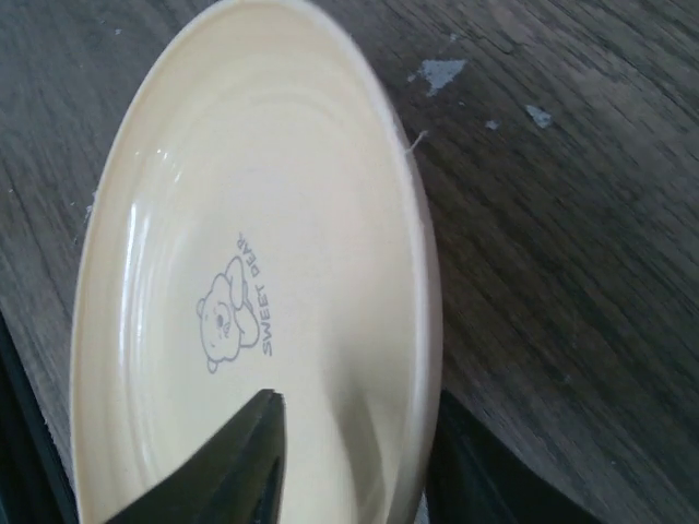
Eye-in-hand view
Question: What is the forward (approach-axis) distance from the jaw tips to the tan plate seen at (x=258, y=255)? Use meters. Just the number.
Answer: 0.057

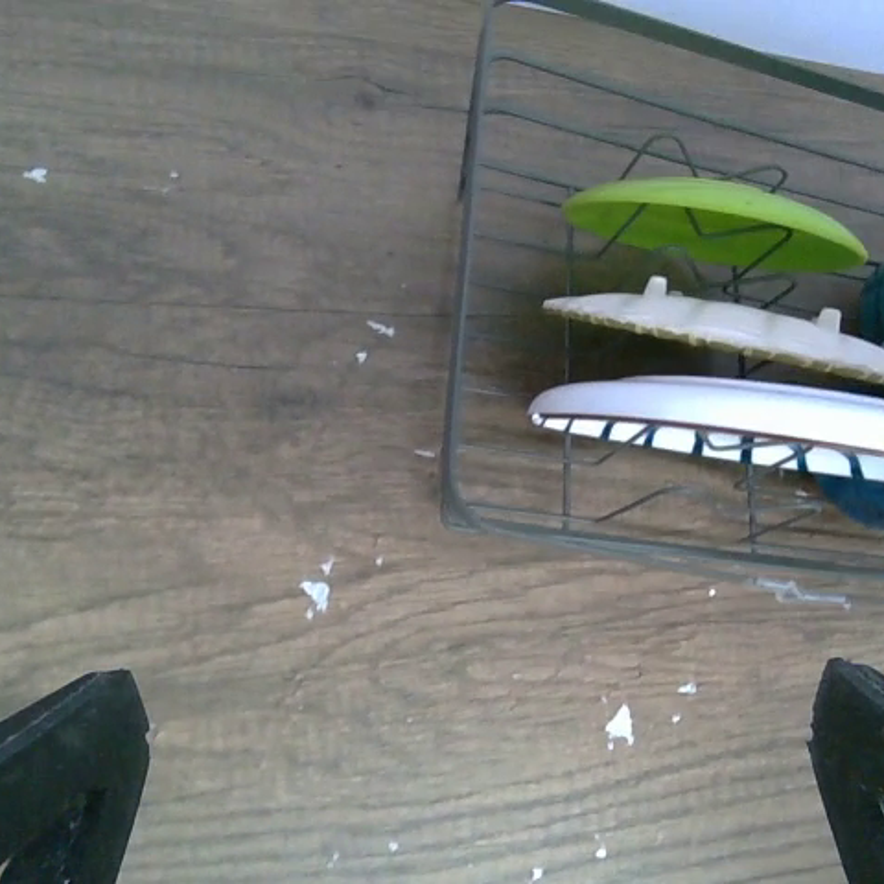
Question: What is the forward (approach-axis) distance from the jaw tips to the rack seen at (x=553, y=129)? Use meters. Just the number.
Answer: 0.419

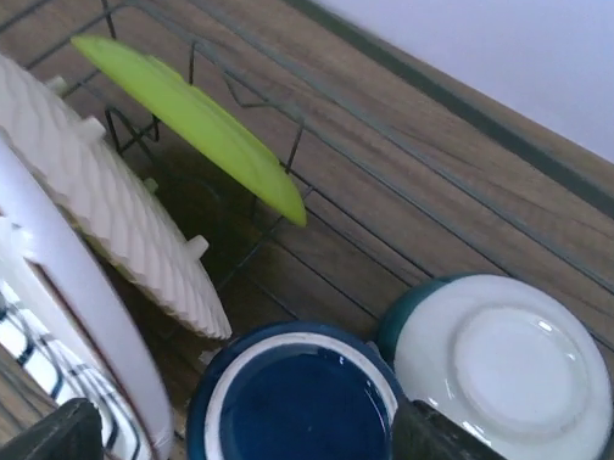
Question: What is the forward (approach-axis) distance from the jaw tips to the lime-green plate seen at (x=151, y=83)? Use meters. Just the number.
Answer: 0.132

